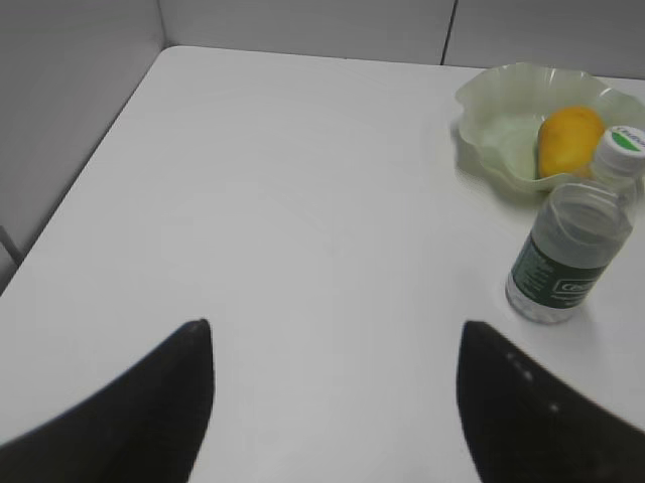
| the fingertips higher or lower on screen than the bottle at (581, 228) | Lower. |
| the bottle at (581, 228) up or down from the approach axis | Down. |
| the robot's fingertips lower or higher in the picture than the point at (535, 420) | Higher. |
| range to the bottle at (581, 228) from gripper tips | 277 millimetres. |
